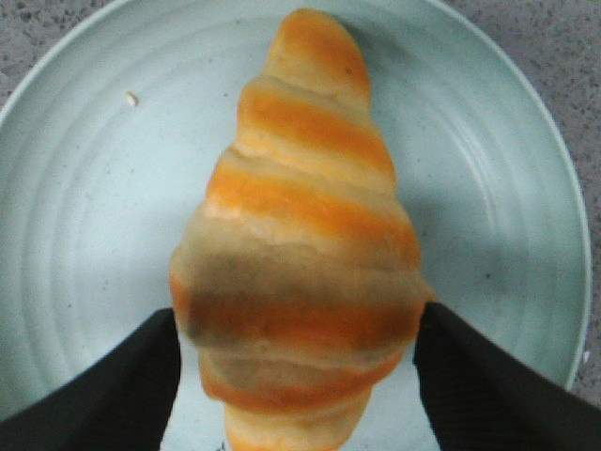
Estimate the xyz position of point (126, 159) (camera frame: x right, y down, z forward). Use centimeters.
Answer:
(-6.1, -1.9, 15.8)

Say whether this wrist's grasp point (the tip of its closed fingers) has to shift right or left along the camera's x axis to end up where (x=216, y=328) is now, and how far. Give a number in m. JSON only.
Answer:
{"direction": "left", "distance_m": 0.024}

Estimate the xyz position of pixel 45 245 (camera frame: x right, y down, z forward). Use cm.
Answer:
(-8.5, 1.0, 15.2)

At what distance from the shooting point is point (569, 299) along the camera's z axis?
16.4 cm

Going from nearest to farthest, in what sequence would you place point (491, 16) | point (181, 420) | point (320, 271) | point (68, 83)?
point (320, 271) → point (68, 83) → point (181, 420) → point (491, 16)

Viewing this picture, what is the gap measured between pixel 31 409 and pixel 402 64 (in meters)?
0.151

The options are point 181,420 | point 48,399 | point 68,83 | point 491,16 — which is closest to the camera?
point 48,399

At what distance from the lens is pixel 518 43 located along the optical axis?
0.190 meters

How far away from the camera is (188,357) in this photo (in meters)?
0.163

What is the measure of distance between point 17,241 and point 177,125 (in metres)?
0.063

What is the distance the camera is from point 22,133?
0.139 metres

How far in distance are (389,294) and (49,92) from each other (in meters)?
0.117

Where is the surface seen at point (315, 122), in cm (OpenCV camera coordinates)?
(0.3, -2.7, 13.4)

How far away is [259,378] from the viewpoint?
0.415ft

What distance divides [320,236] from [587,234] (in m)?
0.101

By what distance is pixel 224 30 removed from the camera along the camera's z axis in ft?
0.522

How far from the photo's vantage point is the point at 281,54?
143 millimetres

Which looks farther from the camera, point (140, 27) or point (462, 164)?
point (462, 164)

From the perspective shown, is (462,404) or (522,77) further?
(522,77)

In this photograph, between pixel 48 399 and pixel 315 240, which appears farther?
pixel 315 240

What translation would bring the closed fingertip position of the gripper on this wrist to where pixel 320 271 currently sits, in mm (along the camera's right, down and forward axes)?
(4, -17, 5)

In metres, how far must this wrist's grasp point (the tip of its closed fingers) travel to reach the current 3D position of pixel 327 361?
0.010

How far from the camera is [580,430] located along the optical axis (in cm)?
6.4

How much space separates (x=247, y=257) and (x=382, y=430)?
0.097 metres

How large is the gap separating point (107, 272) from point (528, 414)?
0.135 metres

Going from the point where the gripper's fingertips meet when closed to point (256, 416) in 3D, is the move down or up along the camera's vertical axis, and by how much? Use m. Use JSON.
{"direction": "down", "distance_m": 0.026}

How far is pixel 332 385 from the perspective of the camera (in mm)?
128
